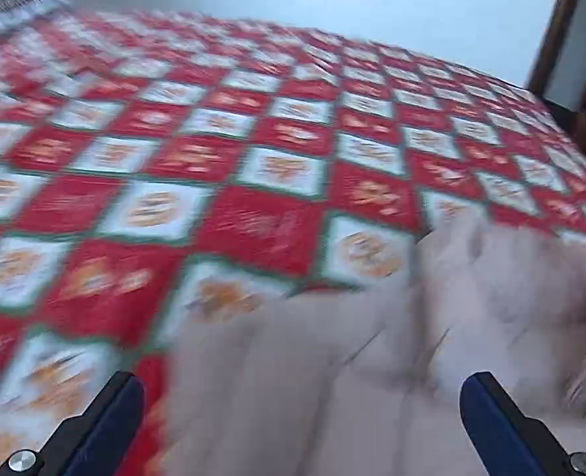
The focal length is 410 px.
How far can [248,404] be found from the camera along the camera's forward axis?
19.2 centimetres

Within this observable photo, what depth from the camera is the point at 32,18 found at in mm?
940

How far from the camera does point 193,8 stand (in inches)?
71.83

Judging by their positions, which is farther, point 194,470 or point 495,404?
point 194,470

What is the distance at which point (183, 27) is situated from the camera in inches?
37.15

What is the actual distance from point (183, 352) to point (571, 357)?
0.298 meters

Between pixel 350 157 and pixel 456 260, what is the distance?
0.249 metres

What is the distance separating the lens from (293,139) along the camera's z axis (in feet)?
1.607

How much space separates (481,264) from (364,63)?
2.372 feet

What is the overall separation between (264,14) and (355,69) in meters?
1.301

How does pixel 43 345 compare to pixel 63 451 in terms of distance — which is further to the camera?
pixel 43 345

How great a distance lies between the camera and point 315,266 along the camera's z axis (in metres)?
0.327

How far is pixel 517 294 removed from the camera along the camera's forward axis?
0.294 meters

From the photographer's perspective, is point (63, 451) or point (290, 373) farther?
point (290, 373)

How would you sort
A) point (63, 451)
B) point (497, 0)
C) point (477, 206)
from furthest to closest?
point (497, 0), point (477, 206), point (63, 451)

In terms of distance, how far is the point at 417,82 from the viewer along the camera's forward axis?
32.47 inches

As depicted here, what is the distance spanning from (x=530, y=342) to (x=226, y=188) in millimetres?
308

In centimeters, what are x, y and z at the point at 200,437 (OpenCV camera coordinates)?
(-4.4, 9.2, 17.0)

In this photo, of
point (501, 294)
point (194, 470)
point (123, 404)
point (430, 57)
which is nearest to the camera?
point (123, 404)

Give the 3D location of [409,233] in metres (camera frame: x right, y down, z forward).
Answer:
(0.112, -0.005, 0.384)

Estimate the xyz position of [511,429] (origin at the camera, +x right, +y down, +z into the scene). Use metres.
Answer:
(0.049, 0.042, 0.074)

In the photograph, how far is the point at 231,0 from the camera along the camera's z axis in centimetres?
179.3

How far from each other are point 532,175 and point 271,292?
0.486 meters
